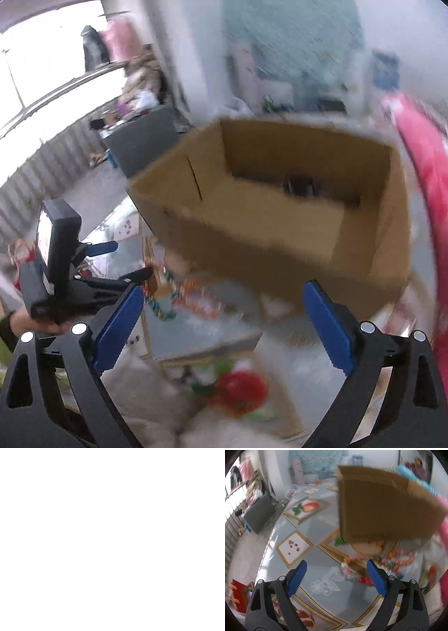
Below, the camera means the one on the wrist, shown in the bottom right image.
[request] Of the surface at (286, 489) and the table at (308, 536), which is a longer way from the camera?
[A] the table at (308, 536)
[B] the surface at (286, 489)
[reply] [B]
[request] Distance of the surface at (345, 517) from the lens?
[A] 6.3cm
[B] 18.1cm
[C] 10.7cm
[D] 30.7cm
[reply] [C]
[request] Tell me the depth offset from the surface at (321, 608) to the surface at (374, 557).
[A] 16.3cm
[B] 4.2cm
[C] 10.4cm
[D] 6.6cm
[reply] [B]
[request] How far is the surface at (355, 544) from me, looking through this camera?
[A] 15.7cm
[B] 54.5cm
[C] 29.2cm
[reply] [A]
